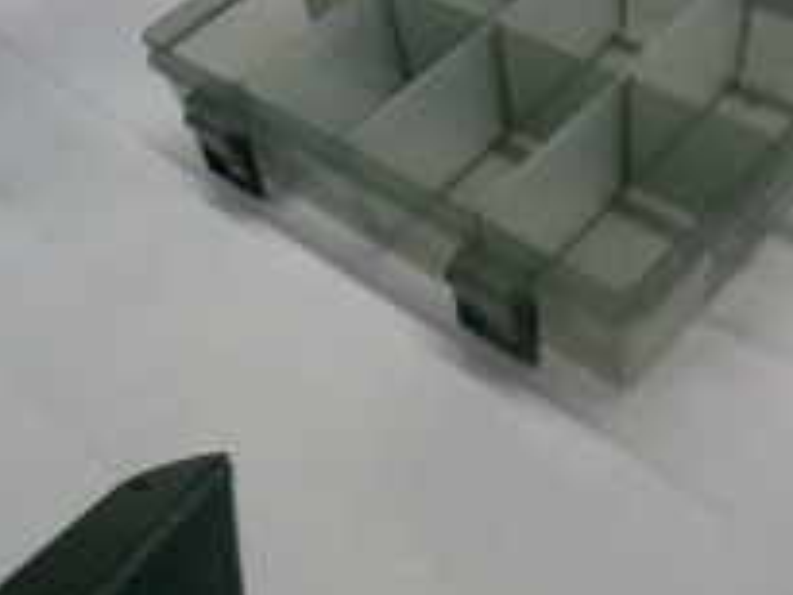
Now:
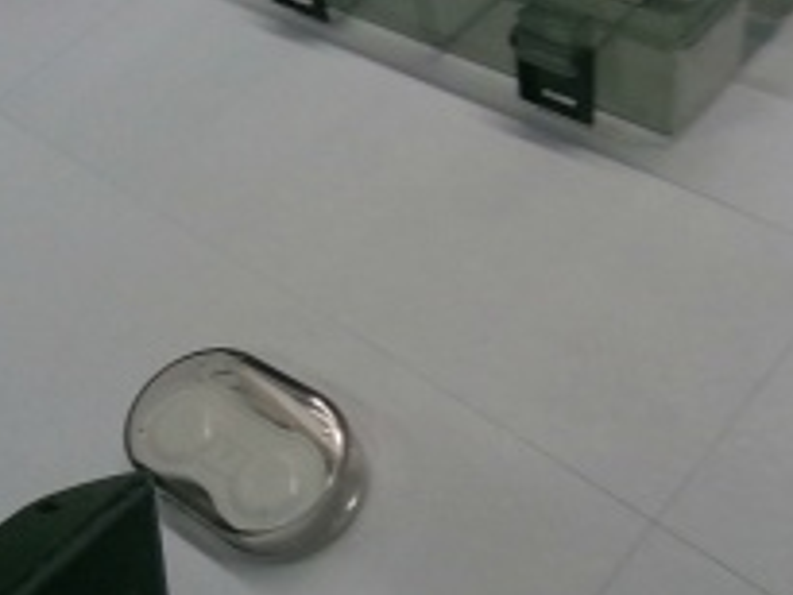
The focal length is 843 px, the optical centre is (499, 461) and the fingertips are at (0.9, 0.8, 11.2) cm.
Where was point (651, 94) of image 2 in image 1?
[598, 354]
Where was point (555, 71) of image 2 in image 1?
[494, 318]
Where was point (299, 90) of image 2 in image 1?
[230, 278]
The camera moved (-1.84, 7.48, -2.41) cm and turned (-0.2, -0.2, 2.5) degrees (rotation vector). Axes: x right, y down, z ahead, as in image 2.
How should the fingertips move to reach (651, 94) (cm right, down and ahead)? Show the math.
Match in image 1: (598, 354)
Lens distortion: small
Without the rotation = (598, 354) rotated by (0.2, 0.2, -2.5) degrees = (596, 347)
Disparity in y = 347 − 94 = 253 px
Pixels from centre = 347 − 461 = -114 px
Depth = (focal length × move down − pixels from centre × move ahead) ÷ disparity = (843 × 7.48 − (-114) × (-2.41)) ÷ 253 = (6305.64 − 274.74) ÷ 253 = 6030.9 ÷ 253 = 23.8 cm
Right of the camera = (x − centre x) × depth ÷ focal length = (651 − 499) × 23.8 ÷ 843 = 4.3 cm
Down from the camera = (y − centre y) × depth ÷ focal length = (94 − 461) × 23.8 ÷ 843 = -10.4 cm
Offset = (right, down, depth) − fingertips = (4.3, -10.4, 23.8) − (0.9, 0.8, 11.2) = (3.4, -11.2, 12.6) cm
Between the fingers? no
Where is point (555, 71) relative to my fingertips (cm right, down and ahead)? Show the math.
Match in image 1: (494, 318)
Lens distortion: small
Without the rotation = (494, 318) rotated by (0.2, 0.2, -2.5) degrees = (491, 315)
Disparity in y = 315 − 71 = 244 px
Pixels from centre = 315 − 461 = -146 px
Depth = (focal length × move down − pixels from centre × move ahead) ÷ disparity = (843 × 7.48 − (-146) × (-2.41)) ÷ 244 = (6305.64 − 351.86) ÷ 244 = 5953.78 ÷ 244 = 24.4 cm
Right of the camera = (x − centre x) × depth ÷ focal length = (555 − 499) × 24.4 ÷ 843 = 1.6 cm
Down from the camera = (y − centre y) × depth ÷ focal length = (71 − 461) × 24.4 ÷ 843 = -11.3 cm
Offset = (right, down, depth) − fingertips = (1.6, -11.3, 24.4) − (0.9, 0.8, 11.2) = (0.7, -12.1, 13.2) cm
Between the fingers? no
